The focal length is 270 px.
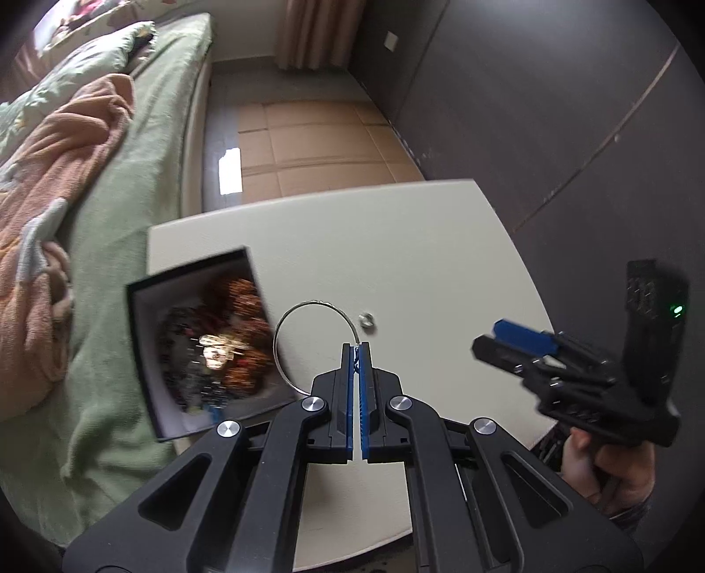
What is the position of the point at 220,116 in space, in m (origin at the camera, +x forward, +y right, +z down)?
(0.949, -0.595, -0.751)

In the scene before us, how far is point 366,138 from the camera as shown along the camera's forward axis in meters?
1.055

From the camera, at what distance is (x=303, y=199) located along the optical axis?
29.1cm

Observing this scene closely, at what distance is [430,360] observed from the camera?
24.9 cm

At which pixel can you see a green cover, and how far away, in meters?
(146, 146), 0.291 meters

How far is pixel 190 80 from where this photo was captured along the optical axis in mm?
481

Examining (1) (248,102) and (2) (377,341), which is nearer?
(2) (377,341)

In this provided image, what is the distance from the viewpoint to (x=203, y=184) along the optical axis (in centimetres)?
79.3

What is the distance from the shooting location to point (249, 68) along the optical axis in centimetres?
113.6

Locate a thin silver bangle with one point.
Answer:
(282, 329)

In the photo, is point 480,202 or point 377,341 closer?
point 377,341

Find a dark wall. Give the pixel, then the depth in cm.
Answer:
(551, 110), 44.2 cm

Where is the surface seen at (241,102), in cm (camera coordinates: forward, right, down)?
(101.7, -53.8, -87.6)

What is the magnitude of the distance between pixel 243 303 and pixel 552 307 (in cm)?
76.8

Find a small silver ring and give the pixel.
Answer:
(367,321)

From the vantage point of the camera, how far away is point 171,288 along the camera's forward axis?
182 mm

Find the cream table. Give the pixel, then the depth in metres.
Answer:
[419,247], 0.299 metres

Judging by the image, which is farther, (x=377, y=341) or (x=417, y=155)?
(x=417, y=155)

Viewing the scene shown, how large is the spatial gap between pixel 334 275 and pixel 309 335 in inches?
2.49

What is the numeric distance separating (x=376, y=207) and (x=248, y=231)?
0.146 metres

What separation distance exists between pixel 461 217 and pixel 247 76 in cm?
153.2

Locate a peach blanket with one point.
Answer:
[57, 176]

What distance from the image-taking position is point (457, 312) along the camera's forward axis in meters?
0.276
